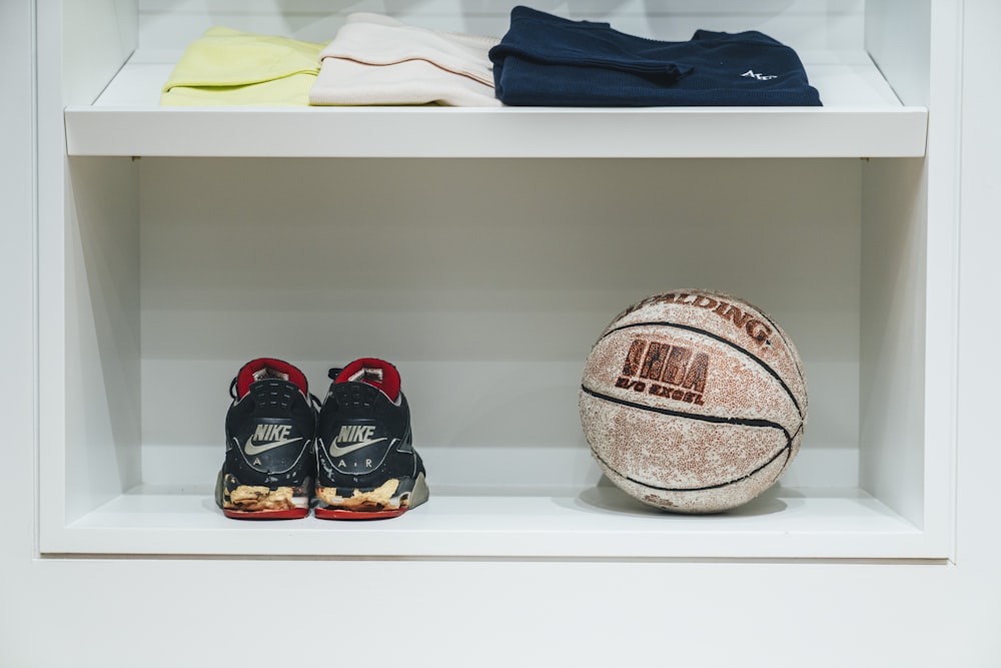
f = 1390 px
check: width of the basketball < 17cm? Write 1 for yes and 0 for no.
0
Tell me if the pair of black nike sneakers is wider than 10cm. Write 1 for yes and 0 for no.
1
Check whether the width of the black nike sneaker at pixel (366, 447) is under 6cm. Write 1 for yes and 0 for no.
0
